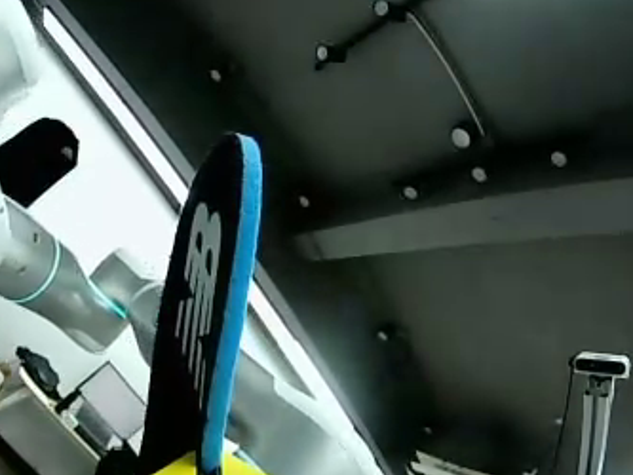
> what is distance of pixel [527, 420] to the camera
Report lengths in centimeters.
284 centimeters.
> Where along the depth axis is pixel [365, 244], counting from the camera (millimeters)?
2828 millimeters.
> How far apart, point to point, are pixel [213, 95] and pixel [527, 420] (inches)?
149 inches.
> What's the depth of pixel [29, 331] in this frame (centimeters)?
233 centimeters.
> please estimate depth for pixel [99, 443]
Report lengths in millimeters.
2252 millimeters.
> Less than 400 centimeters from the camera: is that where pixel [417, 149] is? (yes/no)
Yes.
